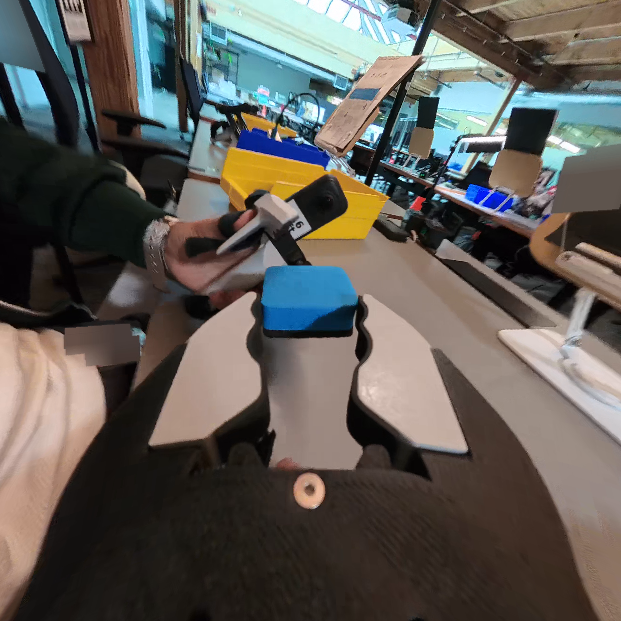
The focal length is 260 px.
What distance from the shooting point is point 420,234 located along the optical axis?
0.735 m

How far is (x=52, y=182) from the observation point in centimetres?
25.4

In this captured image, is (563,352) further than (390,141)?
No

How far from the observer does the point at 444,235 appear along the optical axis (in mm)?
686

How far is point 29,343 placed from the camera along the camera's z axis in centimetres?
22.3

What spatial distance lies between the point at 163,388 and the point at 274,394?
0.162 meters

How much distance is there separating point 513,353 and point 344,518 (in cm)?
44.9

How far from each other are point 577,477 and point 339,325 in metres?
0.291

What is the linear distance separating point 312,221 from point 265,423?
0.257m

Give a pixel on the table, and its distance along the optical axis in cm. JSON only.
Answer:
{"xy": [420, 302], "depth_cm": 44.0}

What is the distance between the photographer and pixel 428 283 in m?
0.513

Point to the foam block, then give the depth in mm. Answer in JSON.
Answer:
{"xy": [308, 304], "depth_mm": 130}

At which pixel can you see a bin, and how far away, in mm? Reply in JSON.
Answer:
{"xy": [353, 219], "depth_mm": 550}

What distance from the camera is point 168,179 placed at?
951 millimetres

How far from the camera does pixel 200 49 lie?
4.807 m

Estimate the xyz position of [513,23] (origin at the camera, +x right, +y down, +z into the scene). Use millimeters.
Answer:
(3827, -5427, 4921)

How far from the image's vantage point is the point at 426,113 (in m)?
2.359

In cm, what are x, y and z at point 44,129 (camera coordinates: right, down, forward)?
(-305.4, -208.1, 299.1)

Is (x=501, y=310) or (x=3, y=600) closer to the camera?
(x=3, y=600)

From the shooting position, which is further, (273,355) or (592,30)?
(592,30)
